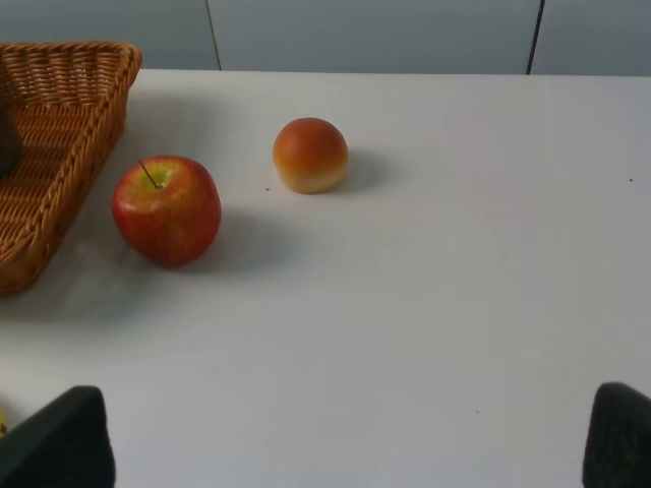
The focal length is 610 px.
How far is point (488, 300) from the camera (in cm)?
45.3
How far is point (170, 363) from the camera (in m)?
0.43
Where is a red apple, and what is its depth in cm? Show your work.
Location: (168, 209)
Edge pixels: (130, 169), (207, 247)
Size in the image = sqrt((207 - 130)^2 + (247 - 169)^2) = 110 px
Real size: about 8.3 cm
Distance from the camera = focal length * real size / size in the image = 610 * 8.3 / 110 = 46.0 cm
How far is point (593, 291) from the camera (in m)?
0.45
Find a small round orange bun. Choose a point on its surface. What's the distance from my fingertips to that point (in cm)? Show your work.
Where the fingertips would meet: at (347, 405), depth: about 12.0 cm
Small round orange bun: at (311, 155), depth: about 51.6 cm
Forward = object depth - fingertip depth = 51.6 - 12.0 = 39.6 cm
Right of the fingertips: about -1.4 cm
Down from the fingertips: about -10.9 cm
Total distance = sqrt(forward^2 + right^2 + down^2) = sqrt(39.6^2 + (-1.4)^2 + (-10.9)^2) = 41.1 cm
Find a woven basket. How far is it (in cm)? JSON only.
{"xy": [62, 142], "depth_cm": 58.7}
